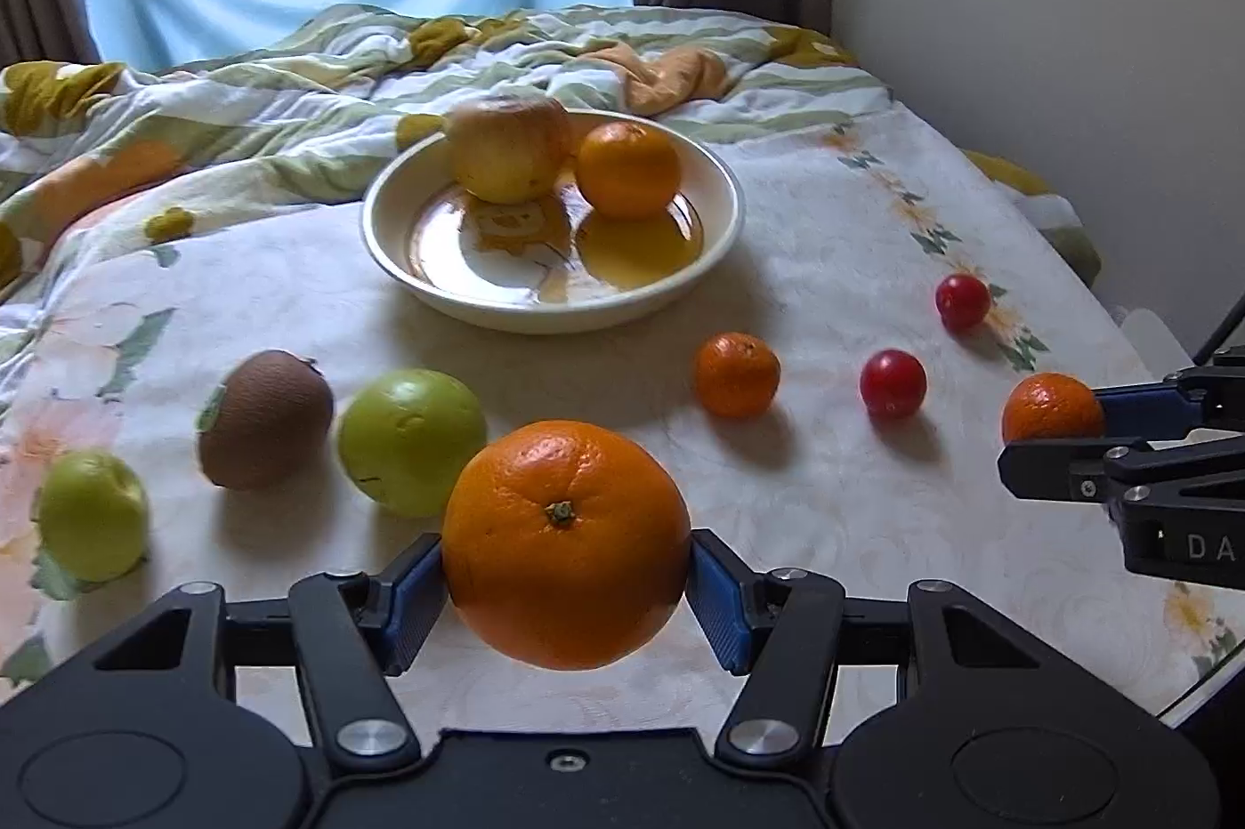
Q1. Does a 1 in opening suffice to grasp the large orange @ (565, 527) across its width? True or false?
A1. false

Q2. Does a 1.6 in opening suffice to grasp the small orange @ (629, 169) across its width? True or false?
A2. false

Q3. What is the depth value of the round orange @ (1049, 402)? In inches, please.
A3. 6.4

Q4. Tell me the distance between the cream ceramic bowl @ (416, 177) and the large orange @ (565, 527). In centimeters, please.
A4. 29.7

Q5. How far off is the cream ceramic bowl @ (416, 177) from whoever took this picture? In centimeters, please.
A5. 36.3

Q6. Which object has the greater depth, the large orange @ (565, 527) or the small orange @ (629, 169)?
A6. small orange

